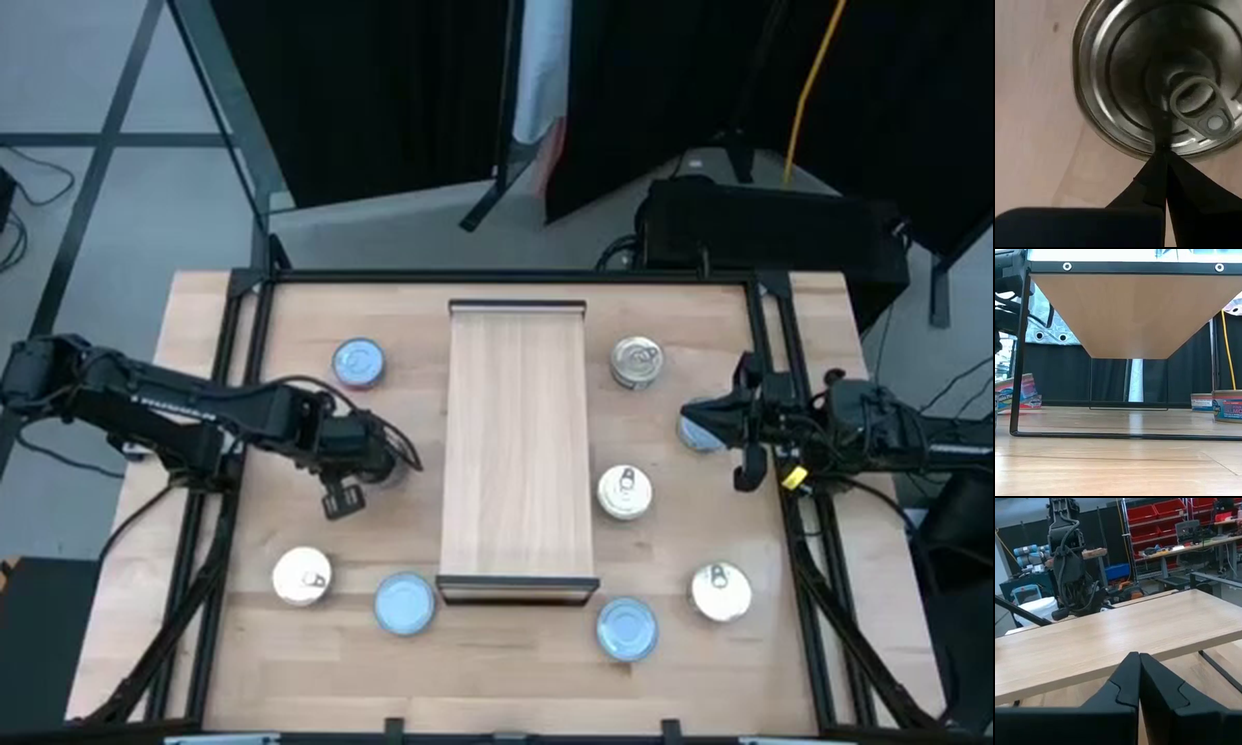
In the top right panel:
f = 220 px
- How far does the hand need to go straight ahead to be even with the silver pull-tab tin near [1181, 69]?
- About 4 cm along the axis.
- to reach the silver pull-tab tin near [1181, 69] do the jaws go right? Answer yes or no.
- Yes.
